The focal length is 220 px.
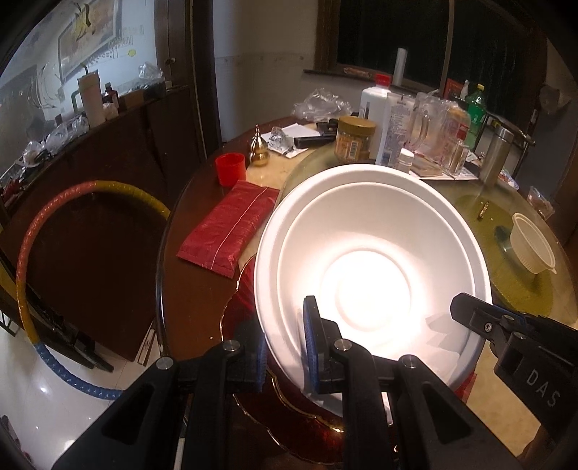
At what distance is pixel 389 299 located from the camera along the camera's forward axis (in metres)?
0.146

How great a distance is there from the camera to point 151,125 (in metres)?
0.849

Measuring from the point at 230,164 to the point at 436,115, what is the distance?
19.16 inches

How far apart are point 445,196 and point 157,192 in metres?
1.207

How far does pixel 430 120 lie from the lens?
39.4 cm

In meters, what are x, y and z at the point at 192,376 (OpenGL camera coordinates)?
(-0.034, -0.047, -0.064)

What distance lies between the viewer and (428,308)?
135 mm

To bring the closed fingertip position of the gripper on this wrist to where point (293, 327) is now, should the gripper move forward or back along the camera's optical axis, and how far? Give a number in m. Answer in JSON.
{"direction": "back", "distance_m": 0.031}

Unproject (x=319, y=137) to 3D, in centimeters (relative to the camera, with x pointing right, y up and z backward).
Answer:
(7.8, 25.6, -48.4)

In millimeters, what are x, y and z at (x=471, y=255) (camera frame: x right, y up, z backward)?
(126, -7, -113)

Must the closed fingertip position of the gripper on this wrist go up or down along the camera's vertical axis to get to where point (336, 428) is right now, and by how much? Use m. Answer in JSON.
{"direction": "down", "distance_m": 0.082}

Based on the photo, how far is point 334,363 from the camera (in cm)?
7.0

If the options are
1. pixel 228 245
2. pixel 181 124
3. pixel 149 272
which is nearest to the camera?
pixel 228 245

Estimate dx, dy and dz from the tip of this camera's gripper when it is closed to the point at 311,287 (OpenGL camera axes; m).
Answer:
(0.016, 0.008, -0.008)

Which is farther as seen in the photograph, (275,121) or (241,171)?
(275,121)

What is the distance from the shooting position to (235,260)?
0.261 meters

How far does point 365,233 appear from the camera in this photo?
0.514 ft

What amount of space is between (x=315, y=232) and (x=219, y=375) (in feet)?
0.327

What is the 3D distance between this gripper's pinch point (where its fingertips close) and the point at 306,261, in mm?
28

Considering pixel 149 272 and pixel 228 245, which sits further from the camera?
pixel 149 272

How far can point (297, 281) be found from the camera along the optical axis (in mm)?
128

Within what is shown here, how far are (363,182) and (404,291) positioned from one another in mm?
86

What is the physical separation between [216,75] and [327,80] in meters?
0.851

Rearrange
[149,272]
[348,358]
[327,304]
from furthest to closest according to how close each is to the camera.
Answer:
[149,272], [327,304], [348,358]

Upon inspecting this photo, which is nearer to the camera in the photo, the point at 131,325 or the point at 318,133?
the point at 318,133

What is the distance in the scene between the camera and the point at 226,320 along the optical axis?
219 mm

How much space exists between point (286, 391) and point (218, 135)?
1733 mm
